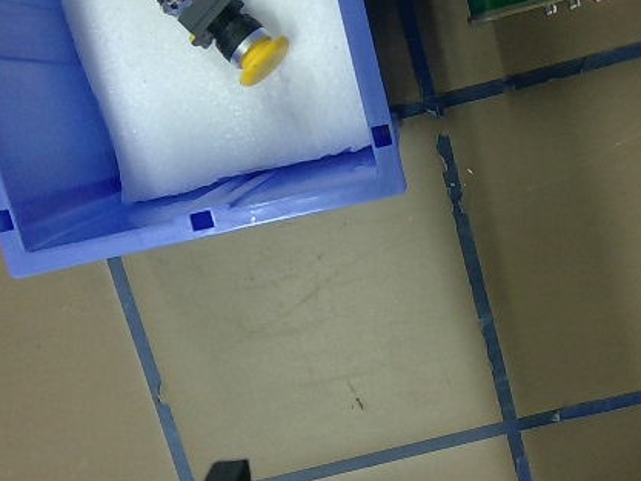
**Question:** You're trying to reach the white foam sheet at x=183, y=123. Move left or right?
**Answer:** left

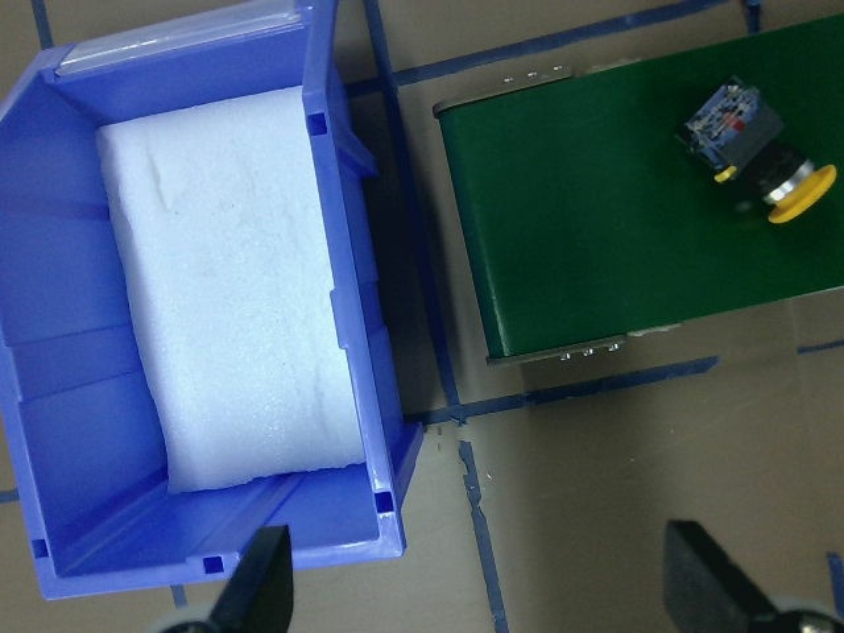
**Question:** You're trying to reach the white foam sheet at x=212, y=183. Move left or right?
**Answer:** left

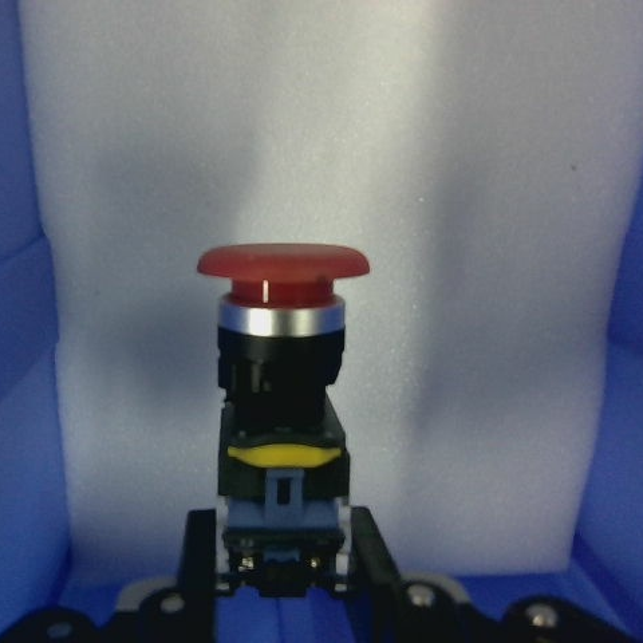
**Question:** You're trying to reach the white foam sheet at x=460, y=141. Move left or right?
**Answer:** right

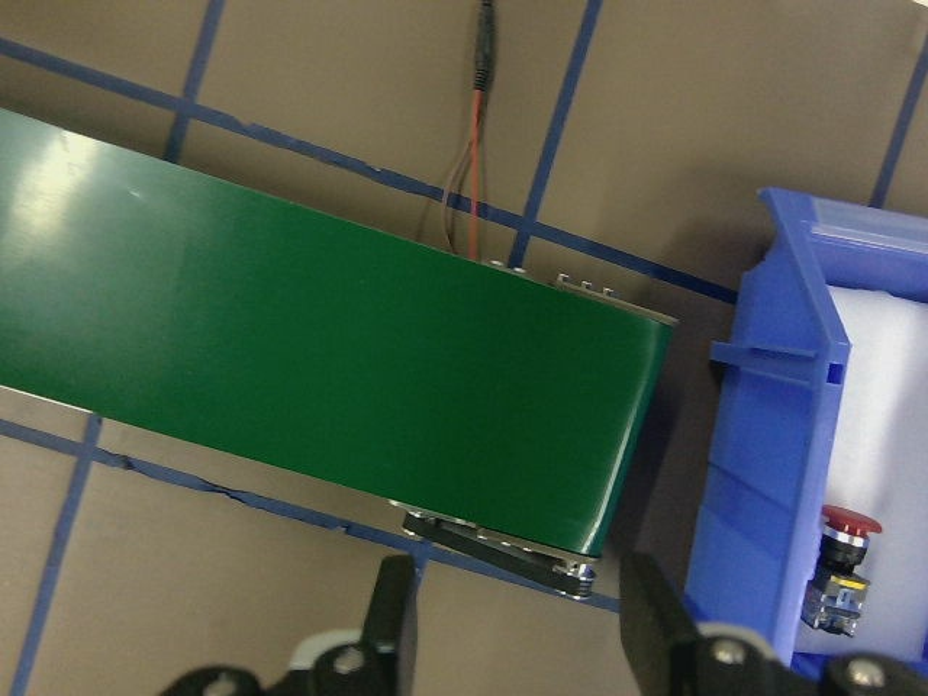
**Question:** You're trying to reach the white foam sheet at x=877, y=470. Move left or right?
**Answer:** right

